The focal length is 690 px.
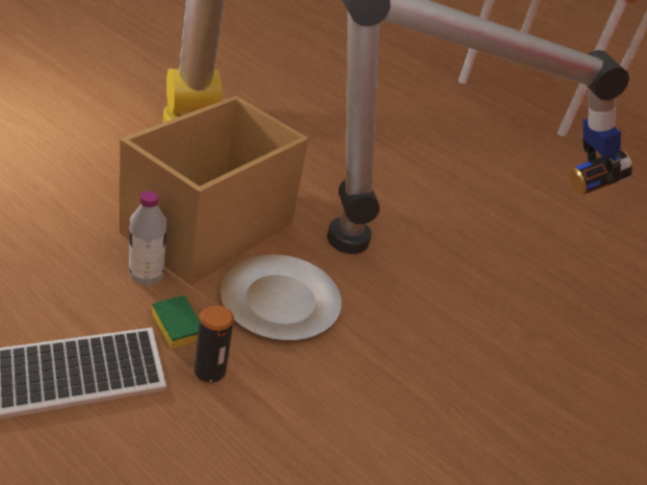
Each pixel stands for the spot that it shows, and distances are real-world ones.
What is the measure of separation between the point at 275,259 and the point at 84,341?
40.8cm

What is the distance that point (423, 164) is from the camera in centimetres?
183.0

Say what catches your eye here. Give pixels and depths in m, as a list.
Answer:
- keyboard (53, 375): 1.090 m
- plate (281, 296): 1.335 m
- bottle (147, 241): 1.234 m
- can (596, 173): 1.490 m

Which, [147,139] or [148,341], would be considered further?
[147,139]

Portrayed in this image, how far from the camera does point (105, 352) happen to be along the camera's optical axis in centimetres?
114.3

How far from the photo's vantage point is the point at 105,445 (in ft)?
3.39

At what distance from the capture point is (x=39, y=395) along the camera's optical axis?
1.06m

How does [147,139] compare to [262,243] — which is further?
[262,243]

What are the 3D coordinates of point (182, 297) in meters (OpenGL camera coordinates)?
(-0.253, -0.099, -1.256)

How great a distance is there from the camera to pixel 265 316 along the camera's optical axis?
128.7 cm

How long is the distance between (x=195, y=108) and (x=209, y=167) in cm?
24.6

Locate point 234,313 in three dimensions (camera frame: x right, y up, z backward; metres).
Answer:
(-0.161, -0.129, -1.266)

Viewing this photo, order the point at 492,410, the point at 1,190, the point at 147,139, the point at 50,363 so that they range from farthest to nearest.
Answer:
the point at 1,190
the point at 147,139
the point at 492,410
the point at 50,363

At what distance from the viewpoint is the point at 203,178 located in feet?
4.95

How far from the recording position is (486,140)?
2001mm

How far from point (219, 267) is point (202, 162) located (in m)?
0.25

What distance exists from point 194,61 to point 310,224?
0.46 meters

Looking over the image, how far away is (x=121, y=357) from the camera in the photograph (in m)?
1.14
